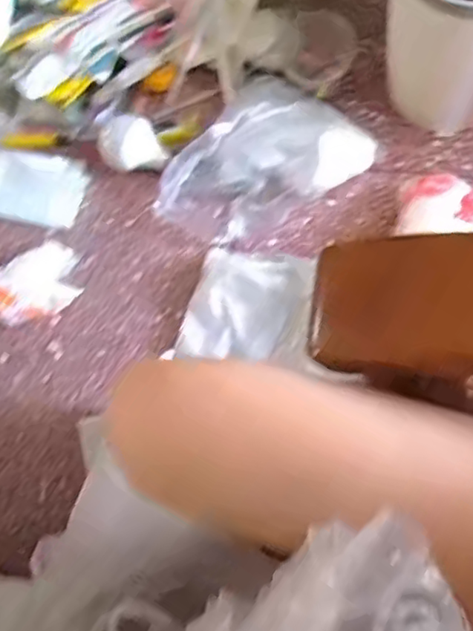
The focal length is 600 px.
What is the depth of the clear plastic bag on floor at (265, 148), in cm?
97.6
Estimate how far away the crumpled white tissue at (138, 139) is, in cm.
103.3
